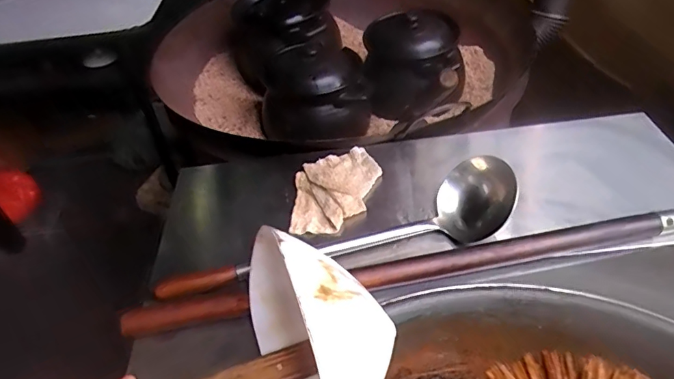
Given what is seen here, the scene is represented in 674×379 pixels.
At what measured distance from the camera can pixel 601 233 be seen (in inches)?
25.30

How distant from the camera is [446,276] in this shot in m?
0.623

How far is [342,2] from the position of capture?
1480 millimetres

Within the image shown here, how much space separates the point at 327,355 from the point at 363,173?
0.397 metres

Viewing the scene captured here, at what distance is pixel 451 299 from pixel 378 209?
185 millimetres

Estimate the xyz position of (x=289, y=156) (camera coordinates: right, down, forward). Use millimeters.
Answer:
(-83, -57, 842)

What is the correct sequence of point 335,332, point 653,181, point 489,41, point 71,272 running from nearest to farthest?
point 335,332 → point 653,181 → point 489,41 → point 71,272

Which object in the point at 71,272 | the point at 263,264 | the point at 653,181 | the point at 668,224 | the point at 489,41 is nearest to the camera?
the point at 263,264

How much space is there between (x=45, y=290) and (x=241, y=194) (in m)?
1.169

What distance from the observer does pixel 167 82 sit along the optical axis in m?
1.104

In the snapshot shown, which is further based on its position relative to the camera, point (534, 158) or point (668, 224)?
point (534, 158)

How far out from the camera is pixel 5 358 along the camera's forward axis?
1451 millimetres

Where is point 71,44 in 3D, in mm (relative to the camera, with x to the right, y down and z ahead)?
(-725, -396, 1316)

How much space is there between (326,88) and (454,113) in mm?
257

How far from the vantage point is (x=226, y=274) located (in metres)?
0.647

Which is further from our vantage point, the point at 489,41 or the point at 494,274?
the point at 489,41

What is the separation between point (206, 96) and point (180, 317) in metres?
0.704

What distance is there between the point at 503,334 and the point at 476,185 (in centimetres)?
20.4

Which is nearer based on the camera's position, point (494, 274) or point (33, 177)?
point (494, 274)

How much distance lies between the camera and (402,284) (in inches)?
24.36

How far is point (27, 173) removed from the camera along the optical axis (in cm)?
172.5

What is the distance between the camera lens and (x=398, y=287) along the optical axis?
0.618m

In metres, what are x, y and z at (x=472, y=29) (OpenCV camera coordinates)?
(0.348, -0.413, 1.246)
